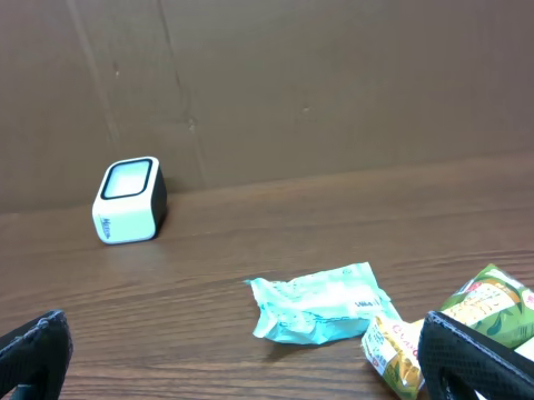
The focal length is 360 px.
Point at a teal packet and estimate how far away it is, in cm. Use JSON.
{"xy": [320, 307], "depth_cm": 31.6}
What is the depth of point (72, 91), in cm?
62.0
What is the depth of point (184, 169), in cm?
66.1
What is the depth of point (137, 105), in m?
0.62
